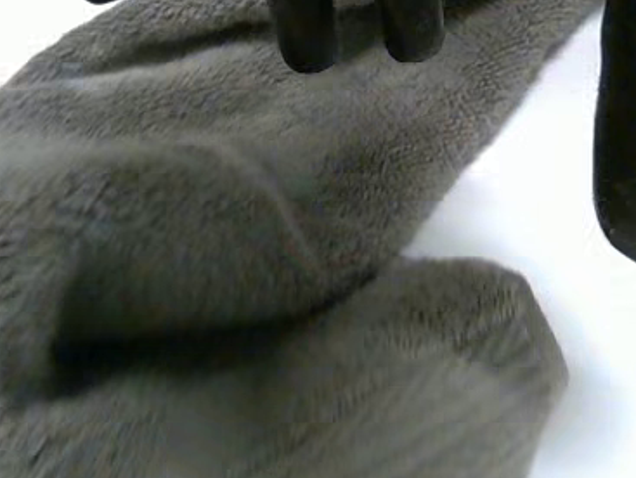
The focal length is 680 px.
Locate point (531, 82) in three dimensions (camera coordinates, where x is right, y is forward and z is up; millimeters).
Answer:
(71, 219, 53)

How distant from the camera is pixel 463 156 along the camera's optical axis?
20.8cm

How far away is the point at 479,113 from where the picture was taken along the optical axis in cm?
21.3

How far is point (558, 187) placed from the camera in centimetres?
19.3

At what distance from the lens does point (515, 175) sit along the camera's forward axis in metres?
0.201

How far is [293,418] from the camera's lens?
5.44 inches

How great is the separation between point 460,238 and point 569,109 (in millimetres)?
58

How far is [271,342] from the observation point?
15.5 cm

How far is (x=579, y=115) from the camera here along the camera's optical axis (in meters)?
0.205

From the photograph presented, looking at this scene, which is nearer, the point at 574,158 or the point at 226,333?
the point at 226,333

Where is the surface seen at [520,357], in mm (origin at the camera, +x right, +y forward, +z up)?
(42, 138, -24)

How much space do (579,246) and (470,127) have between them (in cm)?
5.4

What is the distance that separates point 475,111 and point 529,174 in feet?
0.094

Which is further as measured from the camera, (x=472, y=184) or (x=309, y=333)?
(x=472, y=184)

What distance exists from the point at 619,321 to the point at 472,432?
0.187 feet

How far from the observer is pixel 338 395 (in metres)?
0.139

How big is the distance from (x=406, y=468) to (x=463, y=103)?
0.400 feet

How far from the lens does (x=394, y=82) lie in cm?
21.6

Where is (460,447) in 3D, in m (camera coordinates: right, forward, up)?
(0.028, 0.135, -0.041)
